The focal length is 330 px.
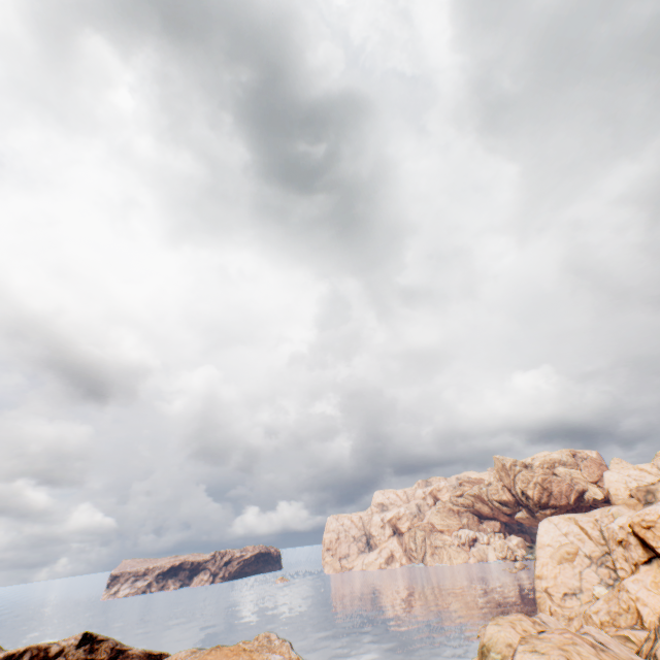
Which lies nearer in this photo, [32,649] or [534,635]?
[534,635]

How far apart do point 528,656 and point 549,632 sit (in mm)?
4891

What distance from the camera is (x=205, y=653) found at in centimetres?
3812

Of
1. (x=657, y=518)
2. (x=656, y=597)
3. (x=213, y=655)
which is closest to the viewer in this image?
(x=213, y=655)

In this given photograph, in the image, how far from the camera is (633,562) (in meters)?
60.8

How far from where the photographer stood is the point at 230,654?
37656 millimetres

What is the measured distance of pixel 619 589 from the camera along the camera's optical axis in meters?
59.1

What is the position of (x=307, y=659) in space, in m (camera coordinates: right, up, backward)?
(-4.48, -66.65, -66.75)

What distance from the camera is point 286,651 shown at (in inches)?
2057

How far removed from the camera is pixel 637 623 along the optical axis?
5378 centimetres

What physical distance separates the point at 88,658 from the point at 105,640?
4.54 metres

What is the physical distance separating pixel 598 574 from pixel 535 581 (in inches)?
510

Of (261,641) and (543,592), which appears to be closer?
(261,641)

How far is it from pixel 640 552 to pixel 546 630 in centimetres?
5084

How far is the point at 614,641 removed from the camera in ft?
100

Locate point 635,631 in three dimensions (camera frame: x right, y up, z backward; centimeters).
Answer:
(3738, -3688, -4034)

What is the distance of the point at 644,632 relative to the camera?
39969 millimetres

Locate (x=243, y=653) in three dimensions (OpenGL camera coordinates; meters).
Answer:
(-9.88, -37.11, -37.88)

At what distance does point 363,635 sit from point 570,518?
56.5 metres

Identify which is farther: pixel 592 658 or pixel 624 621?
pixel 624 621

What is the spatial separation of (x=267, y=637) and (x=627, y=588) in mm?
63319

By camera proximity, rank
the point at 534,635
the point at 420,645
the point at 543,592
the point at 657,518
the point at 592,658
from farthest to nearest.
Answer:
the point at 543,592 → the point at 420,645 → the point at 657,518 → the point at 534,635 → the point at 592,658

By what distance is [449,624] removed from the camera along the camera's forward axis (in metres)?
78.2
